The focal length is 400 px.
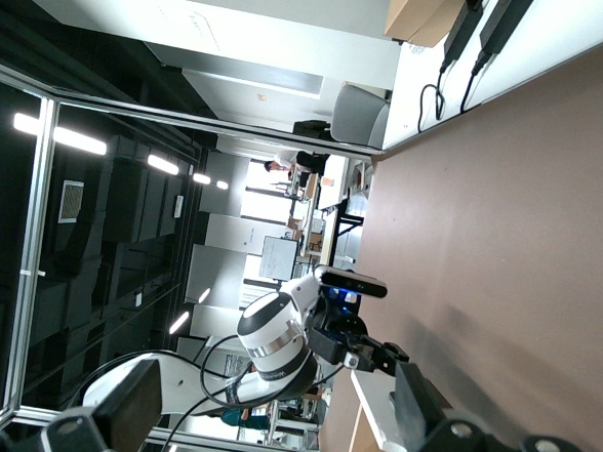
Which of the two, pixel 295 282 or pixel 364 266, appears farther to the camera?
pixel 364 266

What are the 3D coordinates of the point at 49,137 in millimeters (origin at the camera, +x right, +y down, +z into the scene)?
(-904, -317, 1426)

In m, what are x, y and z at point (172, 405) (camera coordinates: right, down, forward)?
(-0.228, 0.318, 0.702)

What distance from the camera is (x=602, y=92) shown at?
0.384 meters

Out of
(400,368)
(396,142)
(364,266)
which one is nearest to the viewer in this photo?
(400,368)

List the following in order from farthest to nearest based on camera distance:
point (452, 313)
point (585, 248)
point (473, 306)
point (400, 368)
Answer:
point (452, 313) > point (473, 306) > point (585, 248) > point (400, 368)

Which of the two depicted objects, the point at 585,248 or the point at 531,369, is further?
the point at 531,369

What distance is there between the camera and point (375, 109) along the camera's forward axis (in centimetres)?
212.2

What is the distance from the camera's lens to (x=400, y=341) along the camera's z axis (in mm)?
847

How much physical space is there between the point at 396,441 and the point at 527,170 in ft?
1.179

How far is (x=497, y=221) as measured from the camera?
21.24 inches

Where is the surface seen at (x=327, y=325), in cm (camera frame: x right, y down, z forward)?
(3.8, 14.5, 58.0)

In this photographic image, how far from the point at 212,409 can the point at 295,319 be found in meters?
0.239

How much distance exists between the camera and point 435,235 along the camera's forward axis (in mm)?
758

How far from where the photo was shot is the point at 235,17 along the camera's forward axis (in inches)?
107.41

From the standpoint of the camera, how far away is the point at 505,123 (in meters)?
0.564

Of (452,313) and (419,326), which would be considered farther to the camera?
(419,326)

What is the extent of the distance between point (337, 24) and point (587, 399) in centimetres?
274.8

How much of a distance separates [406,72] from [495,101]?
703 mm

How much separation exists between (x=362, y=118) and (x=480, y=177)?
5.406 ft

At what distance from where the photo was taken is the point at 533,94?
0.505 metres

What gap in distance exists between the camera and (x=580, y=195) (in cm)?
39.0

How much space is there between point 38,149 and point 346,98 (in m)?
1.453
